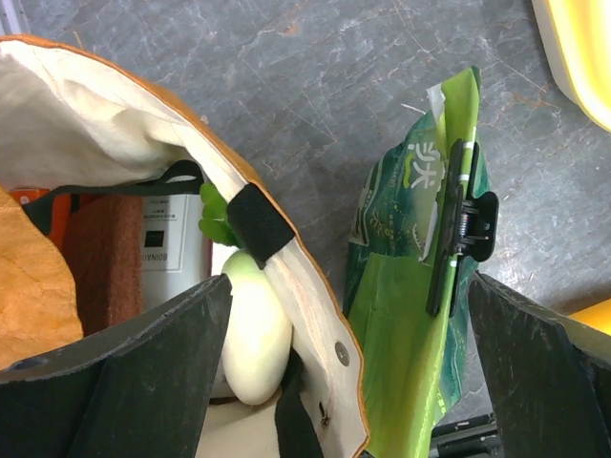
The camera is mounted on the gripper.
- What is the Euclidean distance from the gripper fingertips to the green pouch? Measure in mm.
- 122 mm
- Work out how far left or right the black clip @ column 467, row 236 is from the claw. Measure in mm.
- right by 61 mm
- What's the approach distance from the fingertips to the black clip @ column 467, row 236? Measure in mm.
- 55 mm
